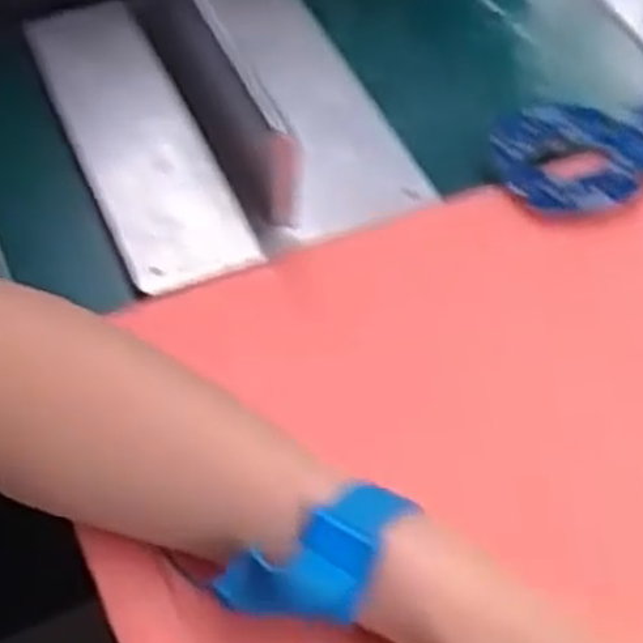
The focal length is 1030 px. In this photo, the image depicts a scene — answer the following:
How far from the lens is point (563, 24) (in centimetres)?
58.3

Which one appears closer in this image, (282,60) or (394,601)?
(394,601)

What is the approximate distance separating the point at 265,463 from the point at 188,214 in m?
0.168

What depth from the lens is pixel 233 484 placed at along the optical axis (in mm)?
330

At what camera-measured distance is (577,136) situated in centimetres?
48.4

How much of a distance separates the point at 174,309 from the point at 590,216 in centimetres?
18.5

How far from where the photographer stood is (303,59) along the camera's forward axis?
1.716ft

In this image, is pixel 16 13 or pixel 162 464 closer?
pixel 162 464

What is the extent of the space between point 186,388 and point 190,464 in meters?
0.026

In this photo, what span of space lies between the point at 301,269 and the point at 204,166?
8.0 centimetres

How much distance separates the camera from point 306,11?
541mm

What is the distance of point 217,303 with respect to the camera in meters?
0.434

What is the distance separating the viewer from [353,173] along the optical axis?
1.574ft

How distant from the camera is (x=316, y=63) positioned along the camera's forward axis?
0.523 m

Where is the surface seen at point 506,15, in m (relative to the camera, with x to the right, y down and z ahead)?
(0.099, -0.164, 0.577)

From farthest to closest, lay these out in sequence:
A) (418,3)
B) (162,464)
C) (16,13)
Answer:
(418,3), (16,13), (162,464)

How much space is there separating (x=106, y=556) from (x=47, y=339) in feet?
0.254

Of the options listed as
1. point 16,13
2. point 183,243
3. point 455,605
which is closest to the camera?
point 455,605

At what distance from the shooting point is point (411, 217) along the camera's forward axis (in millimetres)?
454

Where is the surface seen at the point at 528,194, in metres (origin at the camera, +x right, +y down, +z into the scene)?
(0.091, -0.056, 0.465)

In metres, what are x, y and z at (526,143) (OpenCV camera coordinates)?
(0.093, -0.080, 0.481)

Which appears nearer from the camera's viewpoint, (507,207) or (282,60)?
(507,207)

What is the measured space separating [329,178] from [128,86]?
0.116 metres
